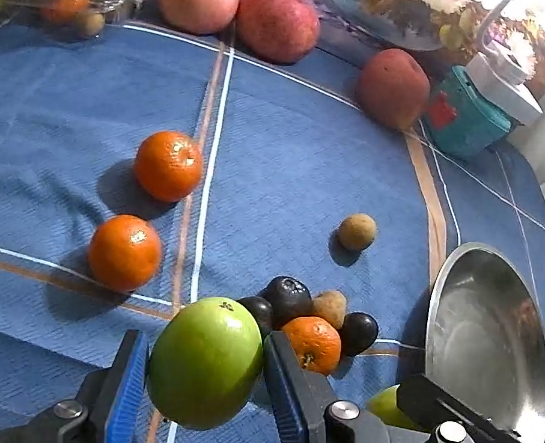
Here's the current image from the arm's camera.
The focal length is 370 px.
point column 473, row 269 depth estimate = 29.6 cm.
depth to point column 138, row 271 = 15.8 cm.
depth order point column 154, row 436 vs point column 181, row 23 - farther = Point column 181, row 23.
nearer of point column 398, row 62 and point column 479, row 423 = Point column 479, row 423.
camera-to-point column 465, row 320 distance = 28.8 cm.
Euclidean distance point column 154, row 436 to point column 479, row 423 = 14.2 cm.
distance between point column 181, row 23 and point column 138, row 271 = 23.1 cm.
